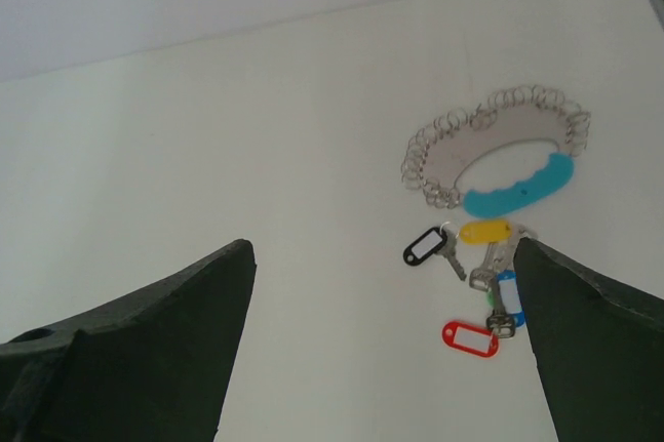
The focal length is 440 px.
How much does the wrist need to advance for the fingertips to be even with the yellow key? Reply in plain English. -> Approximately 16 cm.
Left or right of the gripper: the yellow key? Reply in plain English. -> Hmm, right.
